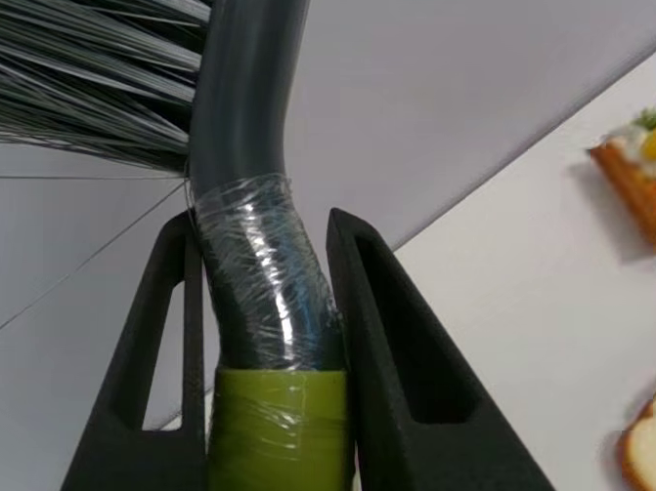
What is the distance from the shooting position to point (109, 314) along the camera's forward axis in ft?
1.268

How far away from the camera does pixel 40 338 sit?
0.369 meters

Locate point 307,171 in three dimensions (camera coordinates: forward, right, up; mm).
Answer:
(414, -15, 48)

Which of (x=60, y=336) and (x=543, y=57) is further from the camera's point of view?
(x=543, y=57)

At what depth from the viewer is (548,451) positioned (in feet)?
1.212

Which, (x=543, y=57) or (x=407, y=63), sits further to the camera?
(x=543, y=57)

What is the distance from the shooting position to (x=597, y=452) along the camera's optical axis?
1.189 ft

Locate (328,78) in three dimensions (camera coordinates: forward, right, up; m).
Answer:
(0.387, -0.002, 0.101)

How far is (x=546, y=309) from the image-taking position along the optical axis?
421 mm

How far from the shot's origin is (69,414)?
409mm

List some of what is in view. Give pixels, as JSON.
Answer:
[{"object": "brush", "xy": [264, 291]}]

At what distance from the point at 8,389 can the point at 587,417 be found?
1.135 feet

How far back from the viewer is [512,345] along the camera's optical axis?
41.3cm

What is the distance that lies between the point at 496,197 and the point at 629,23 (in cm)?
15.9

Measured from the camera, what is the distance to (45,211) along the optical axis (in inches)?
13.07

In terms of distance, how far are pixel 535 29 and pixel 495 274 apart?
0.548 feet

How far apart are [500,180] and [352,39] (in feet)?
0.569

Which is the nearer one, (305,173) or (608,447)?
(608,447)
